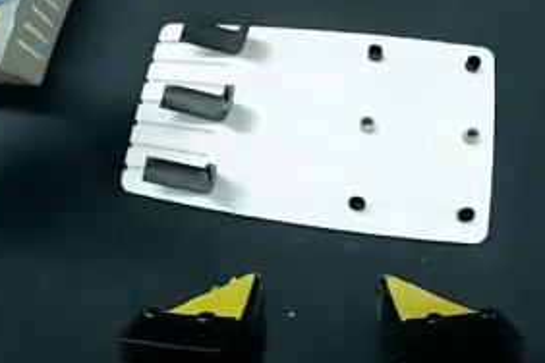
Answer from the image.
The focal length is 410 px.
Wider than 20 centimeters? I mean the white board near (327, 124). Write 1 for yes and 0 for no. 0
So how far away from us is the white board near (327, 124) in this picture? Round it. 32 centimeters.
